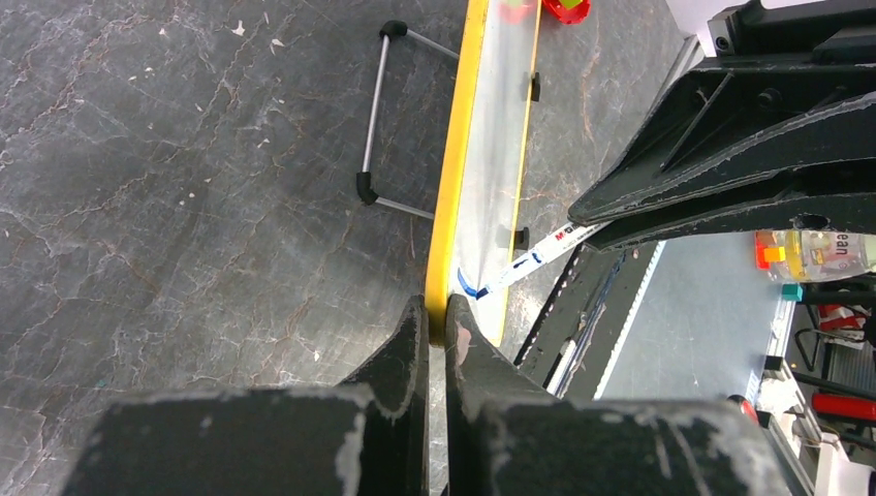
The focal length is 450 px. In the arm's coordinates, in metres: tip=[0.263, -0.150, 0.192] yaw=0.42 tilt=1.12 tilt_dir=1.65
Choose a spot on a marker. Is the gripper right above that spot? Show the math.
Marker: pixel (573, 233)
Where the gripper would land: (285, 308)
Gap right in the image ≈ 0.072 m
Gap up in the image ≈ 0.031 m
Image right, in the arm's axes = (cos(yaw), sin(yaw)) = (cos(0.42), sin(0.42)) = (0.913, 0.408)
Image up, in the arm's axes = (-sin(yaw), cos(yaw)) = (-0.408, 0.913)
Move = gap right × image right + gap up × image up = 0.072 × (0.913, 0.408) + 0.031 × (-0.408, 0.913) = (0.053, 0.058) m
Target = tip + move = (0.263, -0.150) + (0.053, 0.058) = (0.316, -0.092) m
Length of the move = √(0.053² + 0.058²) = 0.079 m
Lined up (within 0.02 m)? 0.079 ≥ 0.02, so no
